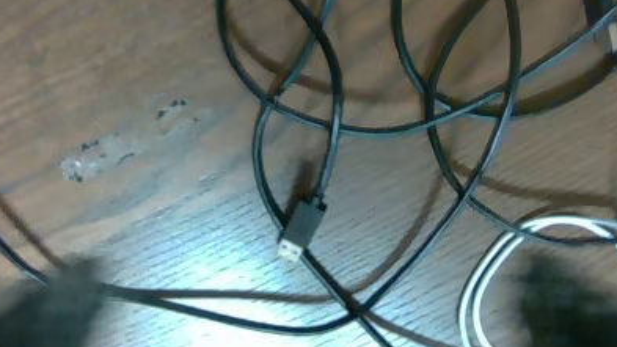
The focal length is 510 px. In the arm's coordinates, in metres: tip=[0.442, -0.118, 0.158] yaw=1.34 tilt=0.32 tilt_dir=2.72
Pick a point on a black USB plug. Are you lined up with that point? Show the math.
Black USB plug: at (310, 209)
Spot straight below the gripper: (278, 153)
Offset right in the image ~ 0.016 m
Offset up in the image ~ -0.027 m
Image right, in the arm's axes = (cos(yaw), sin(yaw)) = (cos(1.34), sin(1.34)) = (0.229, 0.973)
Image up, in the arm's axes = (-sin(yaw), cos(yaw)) = (-0.973, 0.229)
Move = offset right * image right + offset up * image up = 0.016 * (0.229, 0.973) + (-0.027) * (-0.973, 0.229) = (0.030, 0.009) m
Target = tip + move = (0.442, -0.118) + (0.030, 0.009) = (0.472, -0.109) m
Length of the move = sqrt(0.030**2 + 0.009**2) = 0.031 m
Lined up (within 0.02 m)? 0.031 >= 0.02, so no
